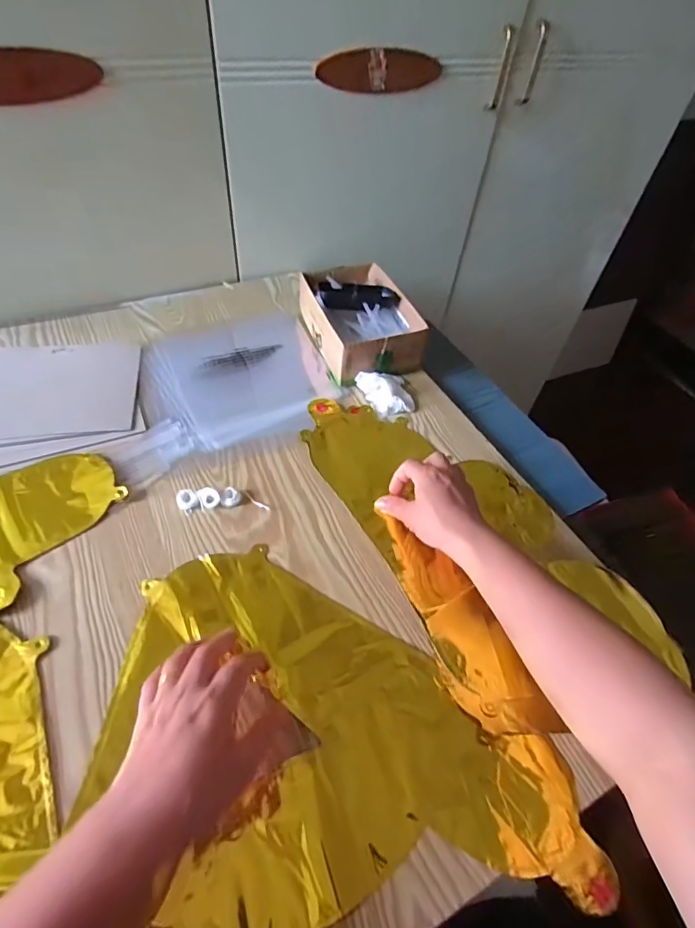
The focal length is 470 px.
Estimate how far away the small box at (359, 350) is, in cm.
68.1
